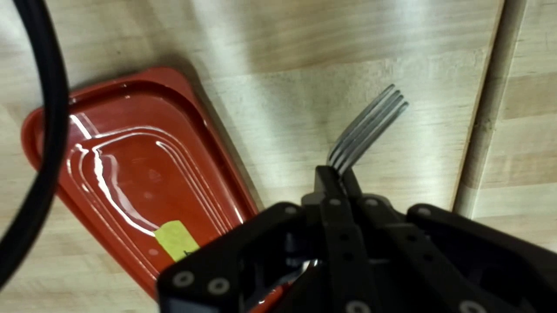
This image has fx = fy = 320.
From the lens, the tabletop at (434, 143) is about 20.0 cm away.
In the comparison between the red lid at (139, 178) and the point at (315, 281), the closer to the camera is the point at (315, 281).
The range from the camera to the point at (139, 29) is 16.0 cm.
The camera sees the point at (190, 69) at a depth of 17.2 cm.
